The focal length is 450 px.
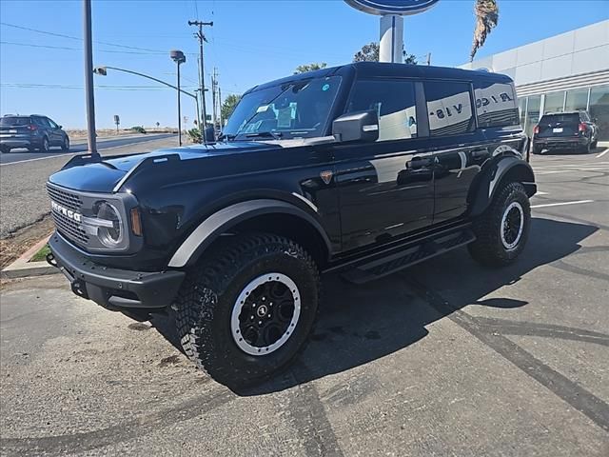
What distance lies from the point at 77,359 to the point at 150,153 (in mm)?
1589

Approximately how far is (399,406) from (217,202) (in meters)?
1.57

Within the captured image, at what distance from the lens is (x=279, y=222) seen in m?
3.07

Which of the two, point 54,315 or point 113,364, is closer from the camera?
point 113,364

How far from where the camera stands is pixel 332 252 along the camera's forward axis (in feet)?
11.0

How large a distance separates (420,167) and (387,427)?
2.22 m

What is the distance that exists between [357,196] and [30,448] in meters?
2.49

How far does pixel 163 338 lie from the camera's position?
356cm

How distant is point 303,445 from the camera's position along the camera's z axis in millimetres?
2291

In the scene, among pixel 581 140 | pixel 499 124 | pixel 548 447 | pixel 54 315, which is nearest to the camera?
pixel 548 447

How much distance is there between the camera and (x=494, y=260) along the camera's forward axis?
15.6ft

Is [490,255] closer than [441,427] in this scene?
No

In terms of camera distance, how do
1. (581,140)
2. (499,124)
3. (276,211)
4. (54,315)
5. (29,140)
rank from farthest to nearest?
1. (29,140)
2. (581,140)
3. (499,124)
4. (54,315)
5. (276,211)

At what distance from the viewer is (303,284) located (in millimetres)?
3008

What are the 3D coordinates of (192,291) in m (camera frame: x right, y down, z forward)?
(-0.65, 0.37, 2.63)

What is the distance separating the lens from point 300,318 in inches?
119

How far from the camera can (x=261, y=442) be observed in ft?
7.64

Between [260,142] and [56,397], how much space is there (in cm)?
221

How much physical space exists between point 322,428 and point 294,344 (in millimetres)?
685

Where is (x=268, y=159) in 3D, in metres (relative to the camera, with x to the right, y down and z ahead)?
(-0.23, -0.45, 2.95)

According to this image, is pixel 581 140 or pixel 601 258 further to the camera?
pixel 581 140

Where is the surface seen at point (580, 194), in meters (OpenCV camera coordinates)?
(5.71, -0.70, 9.37)

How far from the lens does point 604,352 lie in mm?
3084
